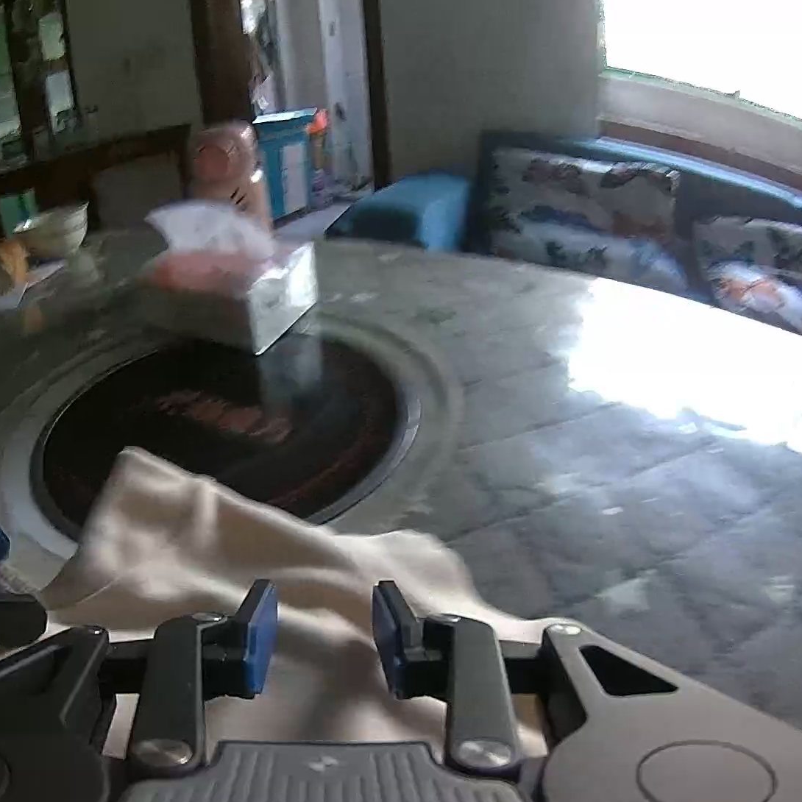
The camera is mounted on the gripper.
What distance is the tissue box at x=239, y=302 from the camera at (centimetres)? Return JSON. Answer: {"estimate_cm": 36.4}
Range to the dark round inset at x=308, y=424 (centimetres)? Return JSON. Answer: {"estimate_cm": 31.5}
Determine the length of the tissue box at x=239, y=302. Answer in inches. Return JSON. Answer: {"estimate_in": 5.5}
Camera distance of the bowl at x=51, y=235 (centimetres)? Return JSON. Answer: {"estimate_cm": 67.2}
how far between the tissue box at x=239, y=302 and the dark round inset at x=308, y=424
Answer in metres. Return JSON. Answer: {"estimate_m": 0.113}
